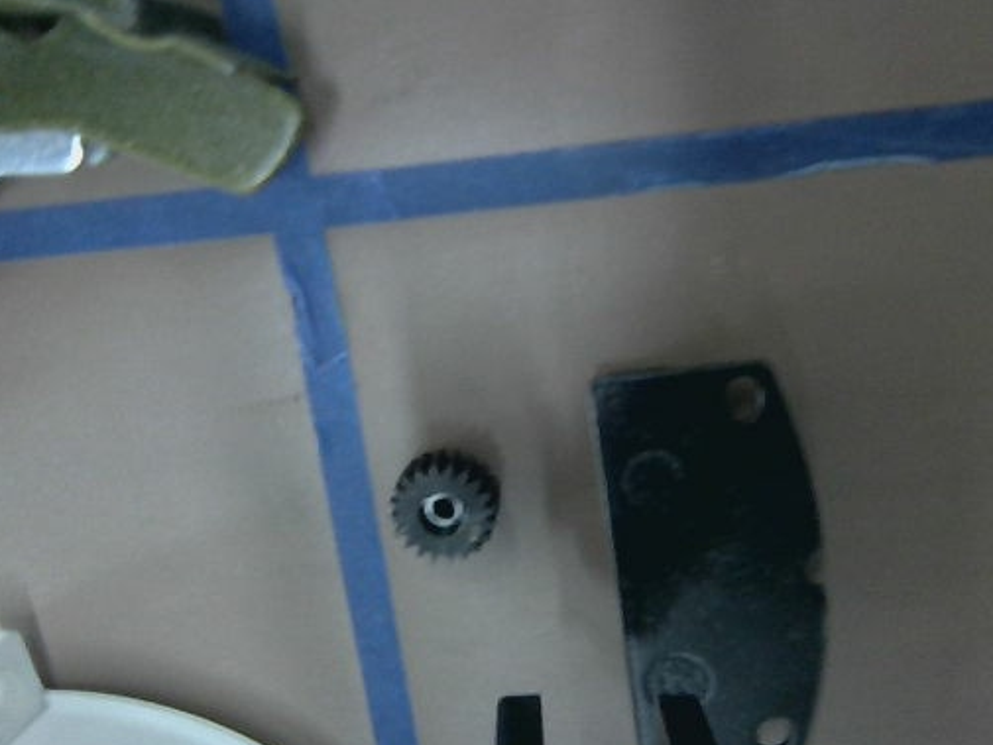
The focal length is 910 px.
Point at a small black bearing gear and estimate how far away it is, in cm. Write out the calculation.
Location: (445, 502)
Edge pixels: (392, 504), (498, 504)
Size in the image = 498 − 392 = 106 px
Actual size ≈ 2.1 cm
Distance = focal length × actual size / size in the image = 910 × 2.1 / 106 = 18.0 cm
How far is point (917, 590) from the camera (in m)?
0.19
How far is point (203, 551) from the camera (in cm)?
20.1
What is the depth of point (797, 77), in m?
0.16
